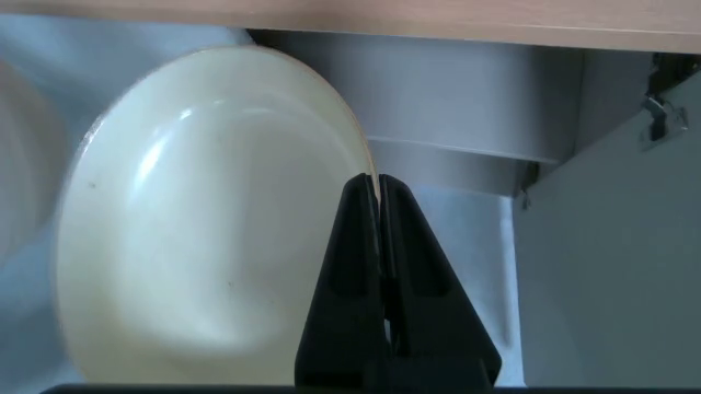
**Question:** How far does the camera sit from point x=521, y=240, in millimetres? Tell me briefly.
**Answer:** Point x=521, y=240 is at a depth of 703 mm.

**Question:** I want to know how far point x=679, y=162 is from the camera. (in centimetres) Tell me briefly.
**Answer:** Point x=679, y=162 lies at roughly 27.6 cm from the camera.

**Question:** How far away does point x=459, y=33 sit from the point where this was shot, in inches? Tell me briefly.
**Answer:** Along the camera's viewing axis, point x=459, y=33 is 8.5 in out.

